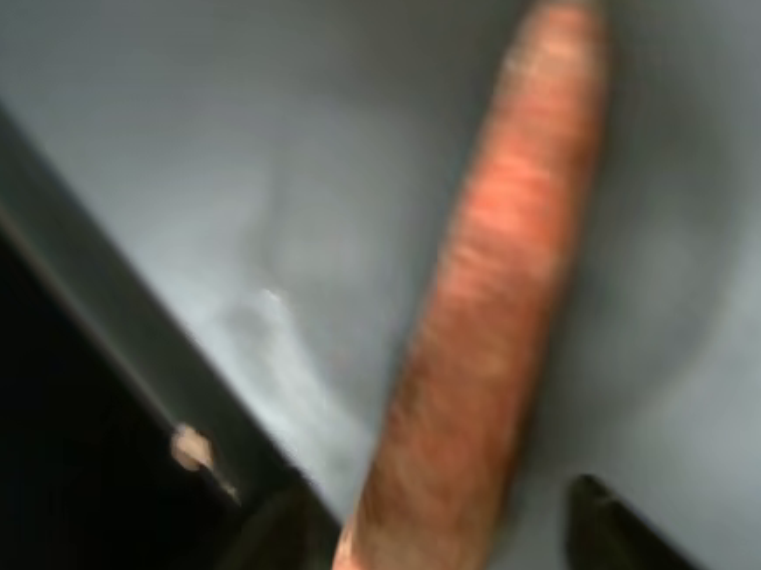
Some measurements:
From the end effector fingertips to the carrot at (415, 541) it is 0.8 cm.
